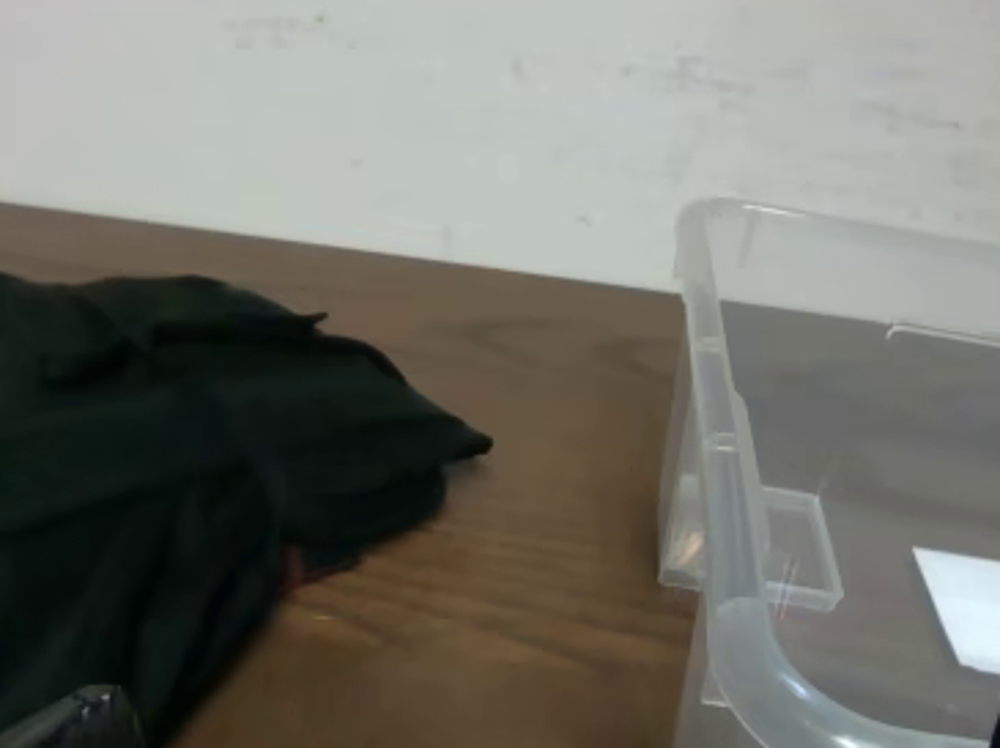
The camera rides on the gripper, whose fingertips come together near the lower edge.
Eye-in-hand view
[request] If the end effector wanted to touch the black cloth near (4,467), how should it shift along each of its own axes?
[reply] 16.2 cm to the left, 5.9 cm down, 15.9 cm forward
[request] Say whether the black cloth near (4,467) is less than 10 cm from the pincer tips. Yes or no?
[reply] No
